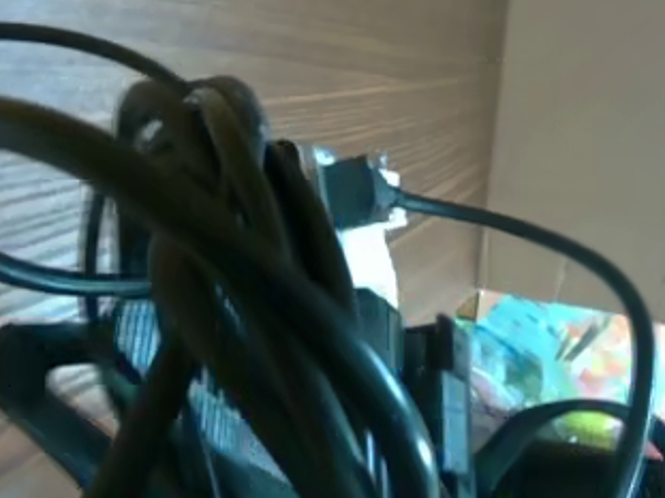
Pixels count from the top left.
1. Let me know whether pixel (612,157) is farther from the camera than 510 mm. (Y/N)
Y.
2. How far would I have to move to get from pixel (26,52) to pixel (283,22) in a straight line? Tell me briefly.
Straight line: 175 mm.
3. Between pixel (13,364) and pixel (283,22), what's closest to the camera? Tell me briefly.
Pixel (13,364) is the nearer one.
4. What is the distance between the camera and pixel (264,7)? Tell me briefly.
Estimated at 397 mm.
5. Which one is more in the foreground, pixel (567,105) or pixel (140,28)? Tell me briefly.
I'd say pixel (140,28).
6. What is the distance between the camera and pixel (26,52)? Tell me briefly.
That's 276 mm.
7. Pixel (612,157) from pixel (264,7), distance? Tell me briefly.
My estimate is 517 mm.
